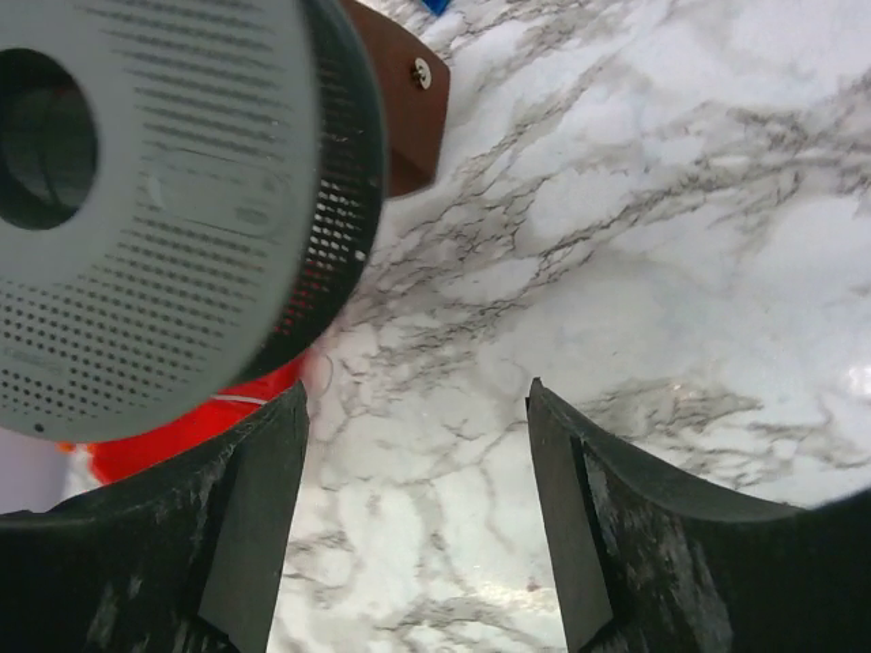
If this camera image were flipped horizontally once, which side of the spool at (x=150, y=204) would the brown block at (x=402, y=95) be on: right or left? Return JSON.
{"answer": "left"}
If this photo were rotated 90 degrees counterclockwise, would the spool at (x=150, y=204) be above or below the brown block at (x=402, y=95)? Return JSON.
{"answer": "below"}
